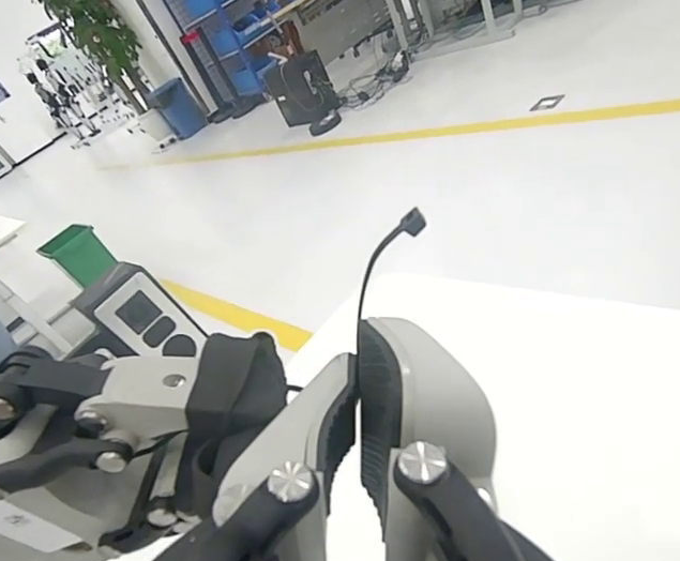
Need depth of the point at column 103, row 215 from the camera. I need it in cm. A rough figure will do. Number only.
447
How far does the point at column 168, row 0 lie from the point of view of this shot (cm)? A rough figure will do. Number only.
498
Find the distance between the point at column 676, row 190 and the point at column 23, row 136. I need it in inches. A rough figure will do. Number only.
275
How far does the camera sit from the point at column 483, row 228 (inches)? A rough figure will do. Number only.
72
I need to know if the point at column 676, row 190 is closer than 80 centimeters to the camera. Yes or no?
No
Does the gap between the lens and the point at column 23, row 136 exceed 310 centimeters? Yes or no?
Yes
